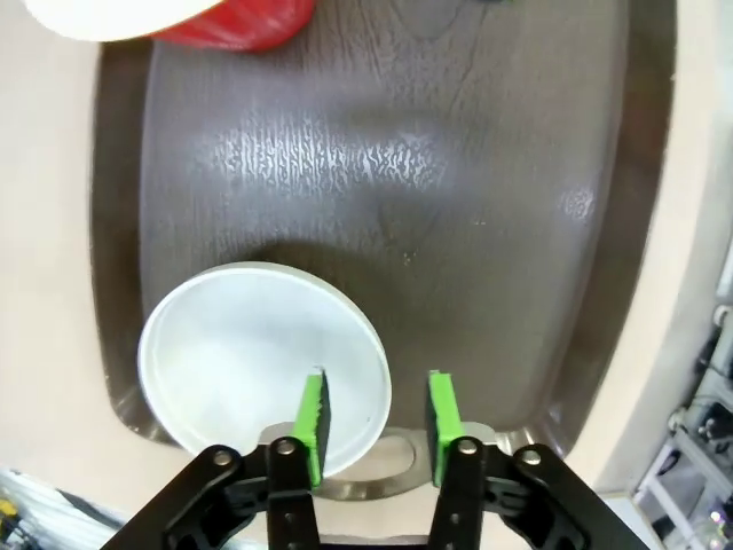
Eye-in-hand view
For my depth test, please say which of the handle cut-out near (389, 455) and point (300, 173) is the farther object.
handle cut-out near (389, 455)
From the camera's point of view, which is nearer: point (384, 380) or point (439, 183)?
point (384, 380)
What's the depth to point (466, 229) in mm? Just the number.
206
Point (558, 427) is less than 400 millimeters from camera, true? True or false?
True
